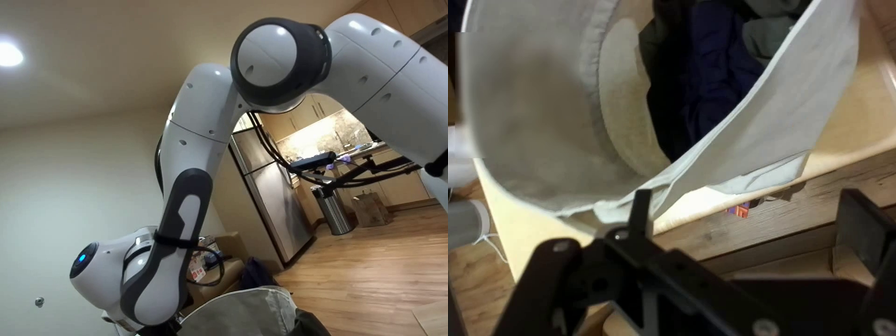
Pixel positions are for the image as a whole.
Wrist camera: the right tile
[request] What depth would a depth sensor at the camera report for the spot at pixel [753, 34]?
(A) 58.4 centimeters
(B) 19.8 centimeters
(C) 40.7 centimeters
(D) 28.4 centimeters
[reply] (C) 40.7 centimeters
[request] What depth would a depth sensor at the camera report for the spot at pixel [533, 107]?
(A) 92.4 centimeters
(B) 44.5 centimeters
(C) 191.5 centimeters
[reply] (B) 44.5 centimeters
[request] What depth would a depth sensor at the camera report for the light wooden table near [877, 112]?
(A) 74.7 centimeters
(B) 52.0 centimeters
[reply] (B) 52.0 centimeters
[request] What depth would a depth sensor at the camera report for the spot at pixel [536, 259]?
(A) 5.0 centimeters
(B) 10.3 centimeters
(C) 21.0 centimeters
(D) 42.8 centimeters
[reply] (B) 10.3 centimeters
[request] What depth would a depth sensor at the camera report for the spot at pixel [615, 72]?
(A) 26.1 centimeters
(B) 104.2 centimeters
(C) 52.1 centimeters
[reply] (C) 52.1 centimeters
